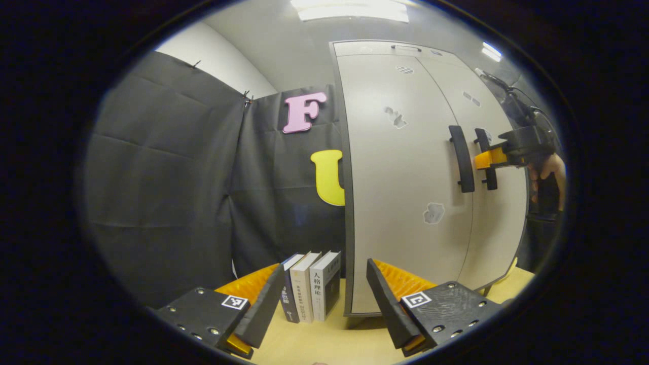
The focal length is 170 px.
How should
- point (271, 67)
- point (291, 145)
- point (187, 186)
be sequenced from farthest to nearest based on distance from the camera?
point (271, 67) → point (291, 145) → point (187, 186)

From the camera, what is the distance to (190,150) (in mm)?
660

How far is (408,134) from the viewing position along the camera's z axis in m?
0.284

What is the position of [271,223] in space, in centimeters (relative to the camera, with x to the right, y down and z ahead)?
(-29.3, 24.5, 85.6)

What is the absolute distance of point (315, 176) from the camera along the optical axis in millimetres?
840

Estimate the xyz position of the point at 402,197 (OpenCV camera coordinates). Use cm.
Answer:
(14.9, 2.7, 27.8)

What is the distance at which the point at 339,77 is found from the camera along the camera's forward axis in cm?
34.3

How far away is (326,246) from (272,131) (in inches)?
33.23

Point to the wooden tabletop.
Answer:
(334, 339)

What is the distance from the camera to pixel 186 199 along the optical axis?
1.991 feet

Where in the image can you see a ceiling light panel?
[350, 10]

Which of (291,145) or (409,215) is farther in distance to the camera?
(291,145)

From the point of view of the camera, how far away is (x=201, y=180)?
0.711 meters

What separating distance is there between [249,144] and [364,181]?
2.981ft

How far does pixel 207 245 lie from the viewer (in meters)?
0.652

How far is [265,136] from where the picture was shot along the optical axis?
3.141 ft

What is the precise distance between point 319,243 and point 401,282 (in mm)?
764

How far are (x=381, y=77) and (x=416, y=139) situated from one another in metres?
0.216

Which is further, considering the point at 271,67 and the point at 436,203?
the point at 271,67
